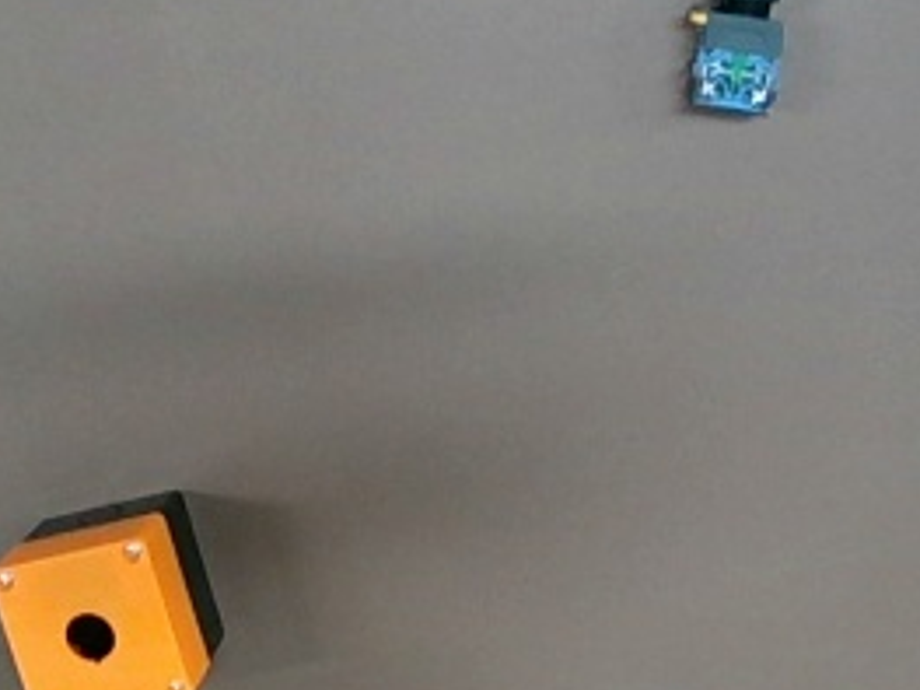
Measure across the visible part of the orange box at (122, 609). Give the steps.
Physical size ≈ 8.7 cm
Edges: (10, 644), (207, 584)
Size in the image = sqrt((207 - 10)^2 + (644 - 584)^2) = 206 px
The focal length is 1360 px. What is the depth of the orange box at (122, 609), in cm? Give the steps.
Distance from the camera = focal length * physical size / size in the image = 1360 * 8.7 / 206 = 57.4 cm
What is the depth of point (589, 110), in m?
0.59
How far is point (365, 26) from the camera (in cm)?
58.6
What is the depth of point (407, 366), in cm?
61.6
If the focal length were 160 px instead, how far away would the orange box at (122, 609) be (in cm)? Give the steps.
Distance from the camera = focal length * physical size / size in the image = 160 * 8.7 / 206 = 6.8 cm
